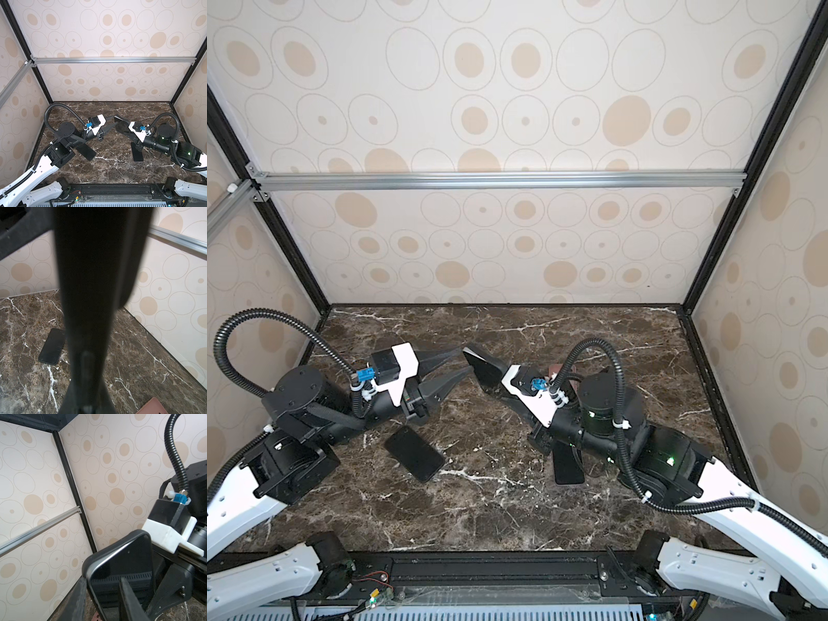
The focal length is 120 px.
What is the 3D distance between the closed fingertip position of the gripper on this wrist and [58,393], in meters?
0.360

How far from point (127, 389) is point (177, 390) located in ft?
0.710

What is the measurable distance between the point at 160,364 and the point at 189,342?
16.9 centimetres

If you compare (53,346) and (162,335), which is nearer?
(53,346)

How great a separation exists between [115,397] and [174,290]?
1.669 ft

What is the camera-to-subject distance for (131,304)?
801mm

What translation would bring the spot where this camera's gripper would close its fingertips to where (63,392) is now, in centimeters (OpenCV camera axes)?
(-11.7, 20.4, 27.3)

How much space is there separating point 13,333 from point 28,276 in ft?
1.077

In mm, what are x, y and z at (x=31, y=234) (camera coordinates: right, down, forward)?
(-39, -38, 57)

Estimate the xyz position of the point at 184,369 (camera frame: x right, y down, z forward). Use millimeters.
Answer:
(370, 258, 605)

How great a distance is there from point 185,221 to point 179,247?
0.088 m

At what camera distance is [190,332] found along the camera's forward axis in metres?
0.597

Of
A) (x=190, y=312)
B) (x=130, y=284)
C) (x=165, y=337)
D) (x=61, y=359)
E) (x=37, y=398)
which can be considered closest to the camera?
(x=130, y=284)

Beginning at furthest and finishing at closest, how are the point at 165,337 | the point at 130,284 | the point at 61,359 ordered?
1. the point at 165,337
2. the point at 61,359
3. the point at 130,284

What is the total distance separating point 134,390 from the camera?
45.2cm

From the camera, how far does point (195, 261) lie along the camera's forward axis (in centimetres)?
52.2

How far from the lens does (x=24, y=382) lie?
0.346m

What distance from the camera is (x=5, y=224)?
0.230ft

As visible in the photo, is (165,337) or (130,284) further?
(165,337)

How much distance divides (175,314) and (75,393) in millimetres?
669

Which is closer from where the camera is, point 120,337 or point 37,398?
point 37,398

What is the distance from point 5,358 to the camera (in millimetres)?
369

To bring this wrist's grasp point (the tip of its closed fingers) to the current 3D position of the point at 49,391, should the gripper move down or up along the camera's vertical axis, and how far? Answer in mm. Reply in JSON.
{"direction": "down", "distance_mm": 195}

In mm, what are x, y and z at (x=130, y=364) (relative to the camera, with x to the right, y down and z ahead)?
(112, 218, 524)

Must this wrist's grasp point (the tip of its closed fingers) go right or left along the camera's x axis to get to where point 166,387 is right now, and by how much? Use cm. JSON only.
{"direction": "right", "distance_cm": 26.2}

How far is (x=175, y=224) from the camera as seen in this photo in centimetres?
53.9

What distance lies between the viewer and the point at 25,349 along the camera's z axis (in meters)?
0.411
